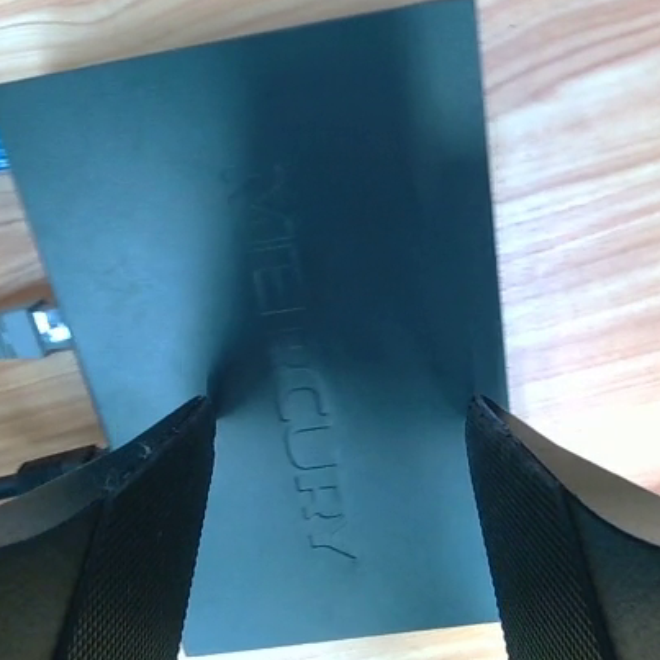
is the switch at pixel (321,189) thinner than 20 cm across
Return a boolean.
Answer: true
